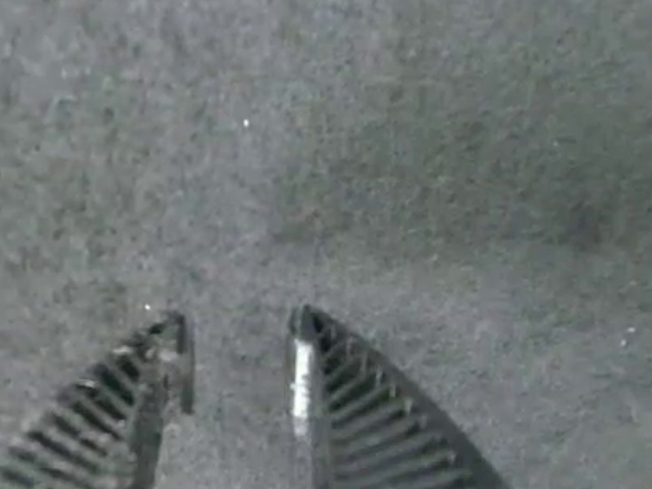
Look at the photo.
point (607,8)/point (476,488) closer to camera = point (476,488)
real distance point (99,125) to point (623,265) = 9.9 cm
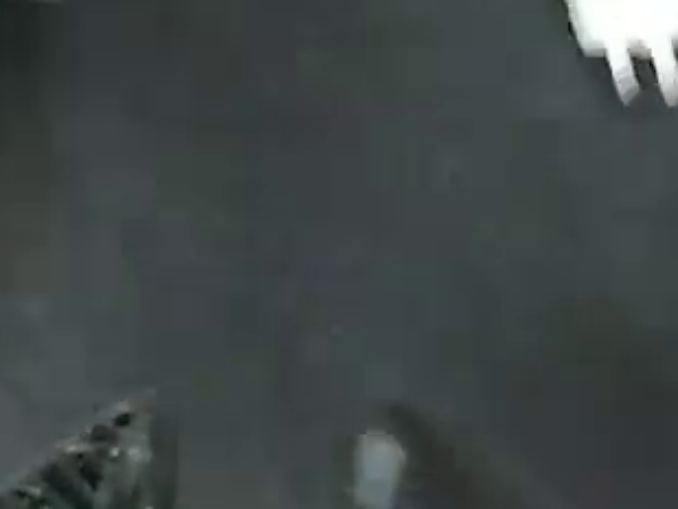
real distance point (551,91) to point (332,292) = 6.8 cm
